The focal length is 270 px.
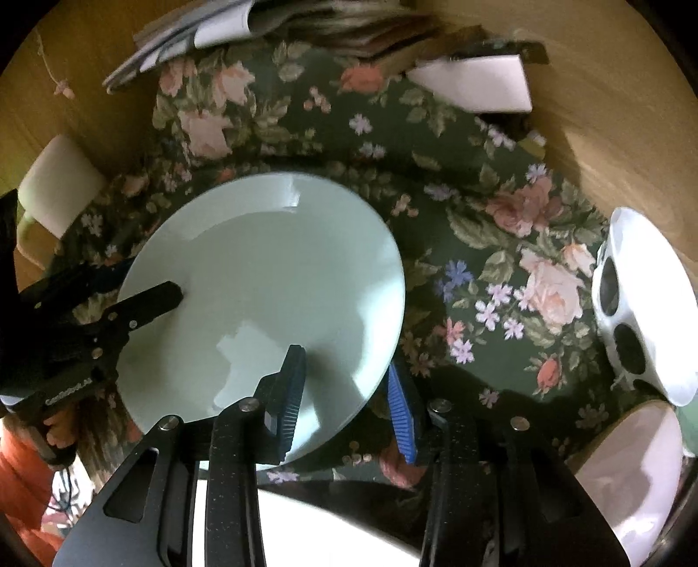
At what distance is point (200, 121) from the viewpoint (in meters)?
0.148

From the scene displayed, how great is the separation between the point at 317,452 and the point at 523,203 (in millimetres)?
188

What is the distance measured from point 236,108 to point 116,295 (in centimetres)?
17.8

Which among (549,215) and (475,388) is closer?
(475,388)

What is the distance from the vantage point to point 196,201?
0.166 meters

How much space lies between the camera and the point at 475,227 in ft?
0.502

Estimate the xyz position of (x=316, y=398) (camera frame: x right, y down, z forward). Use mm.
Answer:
(-11, 48, 111)

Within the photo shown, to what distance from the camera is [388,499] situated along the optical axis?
3.95 inches

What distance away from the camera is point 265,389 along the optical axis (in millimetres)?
86

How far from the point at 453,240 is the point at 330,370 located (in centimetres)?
10.3

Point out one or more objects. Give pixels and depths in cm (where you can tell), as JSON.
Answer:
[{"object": "pinkish bowl", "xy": [628, 470]}, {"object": "white card", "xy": [475, 83], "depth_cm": 10.1}, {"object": "pale green plate", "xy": [271, 271], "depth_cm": 15.0}, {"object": "white cup", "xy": [57, 183]}]

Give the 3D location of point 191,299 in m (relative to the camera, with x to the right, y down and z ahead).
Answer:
(-0.095, 0.007, 0.153)

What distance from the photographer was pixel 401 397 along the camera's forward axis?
0.084 m

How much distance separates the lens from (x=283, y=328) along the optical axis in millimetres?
136

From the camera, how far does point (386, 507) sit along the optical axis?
98mm

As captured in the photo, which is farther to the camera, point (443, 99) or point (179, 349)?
point (179, 349)

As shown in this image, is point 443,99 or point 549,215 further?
point 549,215

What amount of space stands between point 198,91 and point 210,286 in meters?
0.136
